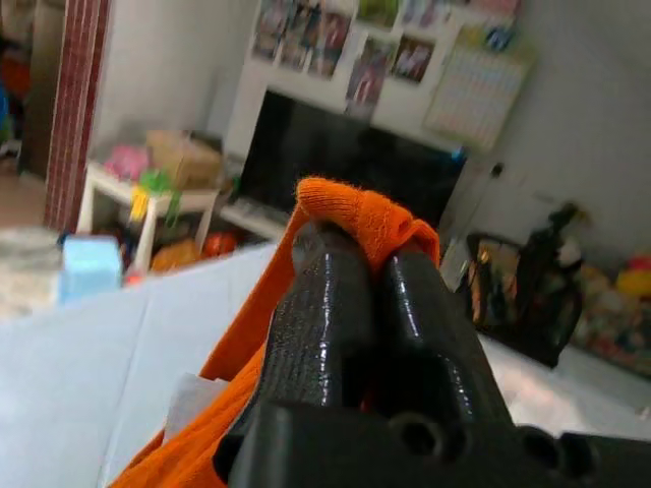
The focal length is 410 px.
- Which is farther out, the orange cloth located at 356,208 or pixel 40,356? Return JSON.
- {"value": "pixel 40,356"}
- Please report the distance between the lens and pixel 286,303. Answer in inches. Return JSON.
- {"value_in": 2.7}
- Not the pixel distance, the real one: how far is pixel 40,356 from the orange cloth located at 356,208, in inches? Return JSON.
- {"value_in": 16.1}
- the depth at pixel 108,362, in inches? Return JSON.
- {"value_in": 15.5}
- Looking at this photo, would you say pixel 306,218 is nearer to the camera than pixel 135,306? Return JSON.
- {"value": true}
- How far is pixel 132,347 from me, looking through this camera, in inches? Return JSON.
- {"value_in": 16.7}
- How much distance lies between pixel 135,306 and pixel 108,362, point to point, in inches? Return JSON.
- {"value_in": 4.3}
